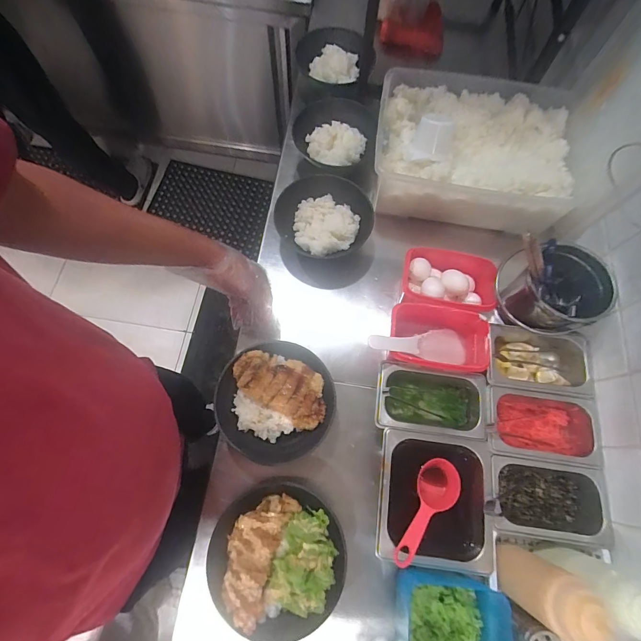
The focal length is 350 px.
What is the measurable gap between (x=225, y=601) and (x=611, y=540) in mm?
536

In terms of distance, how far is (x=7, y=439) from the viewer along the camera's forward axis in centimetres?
21.3

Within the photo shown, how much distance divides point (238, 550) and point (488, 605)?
34.3 cm

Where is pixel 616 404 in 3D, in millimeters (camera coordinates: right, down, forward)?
(476, 135, 568)

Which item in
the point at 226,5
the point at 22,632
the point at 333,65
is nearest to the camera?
the point at 22,632

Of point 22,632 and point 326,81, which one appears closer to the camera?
point 22,632

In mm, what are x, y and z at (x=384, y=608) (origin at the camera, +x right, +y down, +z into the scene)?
(97, 433, 531)

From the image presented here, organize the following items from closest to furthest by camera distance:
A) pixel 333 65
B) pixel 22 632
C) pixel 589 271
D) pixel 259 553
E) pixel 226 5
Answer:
pixel 22 632 < pixel 259 553 < pixel 589 271 < pixel 333 65 < pixel 226 5

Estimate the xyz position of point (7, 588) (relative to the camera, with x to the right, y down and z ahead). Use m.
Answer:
(-0.184, 0.157, 0.207)

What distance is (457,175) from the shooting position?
670 mm

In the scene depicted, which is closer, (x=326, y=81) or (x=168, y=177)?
(x=326, y=81)

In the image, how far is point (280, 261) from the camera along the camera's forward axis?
2.287 feet

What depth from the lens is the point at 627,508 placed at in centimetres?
51.1

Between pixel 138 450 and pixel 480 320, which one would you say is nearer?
pixel 138 450

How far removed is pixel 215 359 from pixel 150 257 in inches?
39.74

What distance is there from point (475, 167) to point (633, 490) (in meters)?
0.583

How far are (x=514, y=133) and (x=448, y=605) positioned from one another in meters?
0.826

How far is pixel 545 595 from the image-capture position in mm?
407

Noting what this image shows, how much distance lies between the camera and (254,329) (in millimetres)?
645

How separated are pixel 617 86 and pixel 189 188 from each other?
5.069 ft

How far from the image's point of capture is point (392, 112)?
744 millimetres

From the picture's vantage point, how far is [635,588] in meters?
0.397

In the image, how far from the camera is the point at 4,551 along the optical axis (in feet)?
0.666
